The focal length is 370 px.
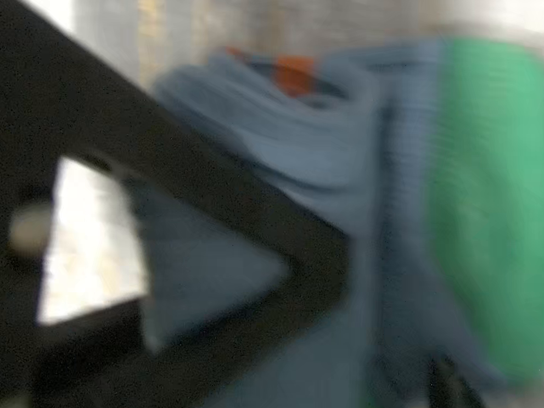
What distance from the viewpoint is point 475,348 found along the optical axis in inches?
3.75

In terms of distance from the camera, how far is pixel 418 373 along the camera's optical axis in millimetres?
101

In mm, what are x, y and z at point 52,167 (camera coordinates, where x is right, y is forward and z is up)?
(-28, 54, 5)

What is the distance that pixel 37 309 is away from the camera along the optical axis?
2.18 inches

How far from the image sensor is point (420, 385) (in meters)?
0.10

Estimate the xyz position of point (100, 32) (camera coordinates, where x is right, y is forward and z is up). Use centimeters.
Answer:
(-5.6, 13.0, 5.4)

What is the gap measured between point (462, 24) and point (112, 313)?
4.16 inches

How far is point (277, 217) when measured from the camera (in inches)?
3.00

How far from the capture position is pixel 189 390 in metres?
0.07

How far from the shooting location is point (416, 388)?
4.01 inches

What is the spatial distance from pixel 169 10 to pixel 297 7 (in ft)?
0.14

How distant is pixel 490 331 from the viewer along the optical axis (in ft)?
0.31

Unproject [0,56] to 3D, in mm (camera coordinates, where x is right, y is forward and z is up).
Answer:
(-32, 49, 17)

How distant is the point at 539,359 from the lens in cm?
9.1
